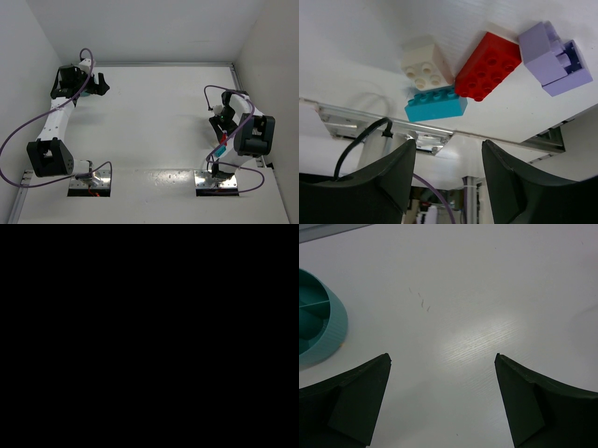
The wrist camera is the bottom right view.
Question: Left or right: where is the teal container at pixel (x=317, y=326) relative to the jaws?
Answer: left

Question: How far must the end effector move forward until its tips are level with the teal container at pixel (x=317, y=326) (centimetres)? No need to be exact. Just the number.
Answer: 14

